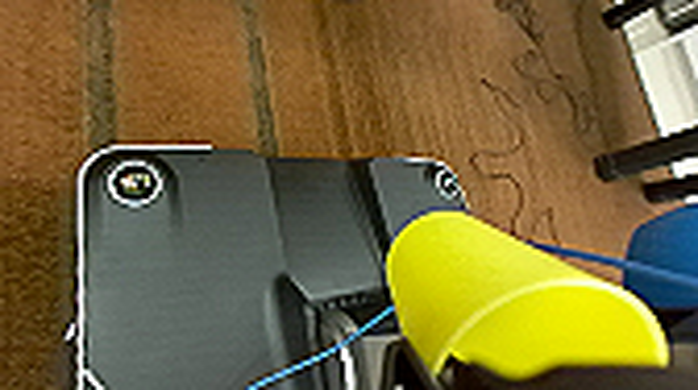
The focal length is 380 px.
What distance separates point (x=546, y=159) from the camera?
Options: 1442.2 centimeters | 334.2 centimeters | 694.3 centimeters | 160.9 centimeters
160.9 centimeters

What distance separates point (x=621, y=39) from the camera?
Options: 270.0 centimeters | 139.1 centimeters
270.0 centimeters

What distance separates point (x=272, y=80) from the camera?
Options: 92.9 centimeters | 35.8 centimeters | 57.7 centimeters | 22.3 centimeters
92.9 centimeters

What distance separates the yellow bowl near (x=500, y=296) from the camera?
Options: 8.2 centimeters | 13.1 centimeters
13.1 centimeters

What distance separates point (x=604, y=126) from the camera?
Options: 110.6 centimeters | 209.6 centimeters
209.6 centimeters

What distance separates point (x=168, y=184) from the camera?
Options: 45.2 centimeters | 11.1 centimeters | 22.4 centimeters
45.2 centimeters

